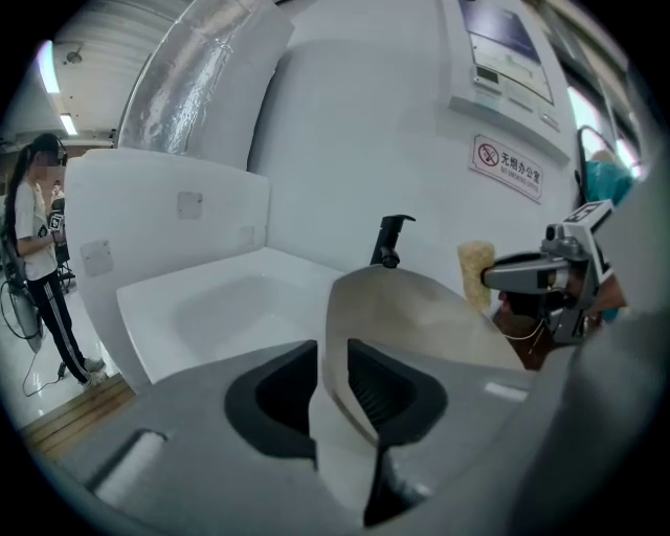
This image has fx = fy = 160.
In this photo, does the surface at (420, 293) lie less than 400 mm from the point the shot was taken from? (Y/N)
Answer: Y
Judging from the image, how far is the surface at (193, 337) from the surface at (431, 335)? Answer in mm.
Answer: roughly 373 mm
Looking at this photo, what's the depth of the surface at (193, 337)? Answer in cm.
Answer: roughly 16 cm
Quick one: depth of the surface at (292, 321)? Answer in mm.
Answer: roughly 331 mm
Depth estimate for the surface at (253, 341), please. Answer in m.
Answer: roughly 0.26 m
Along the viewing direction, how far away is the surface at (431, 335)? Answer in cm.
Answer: roughly 24 cm
